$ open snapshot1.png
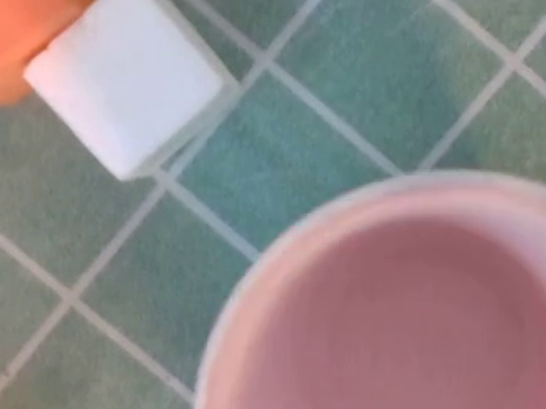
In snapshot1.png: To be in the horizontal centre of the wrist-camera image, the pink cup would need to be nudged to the left.
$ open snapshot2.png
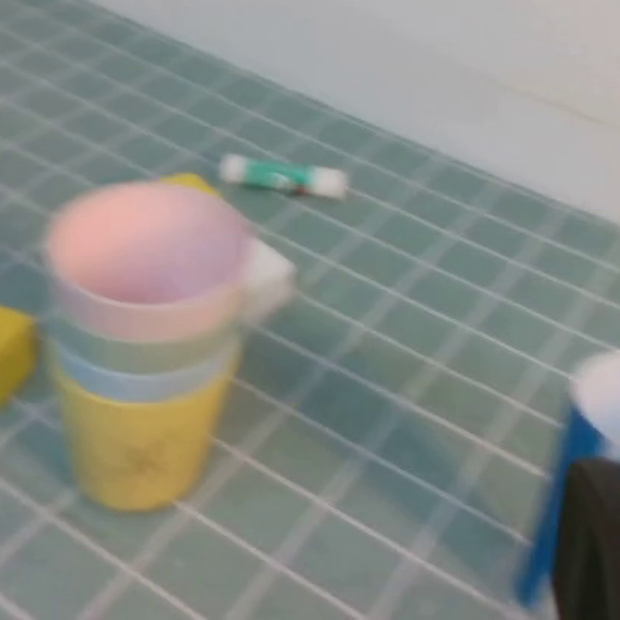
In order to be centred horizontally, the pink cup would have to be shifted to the right.
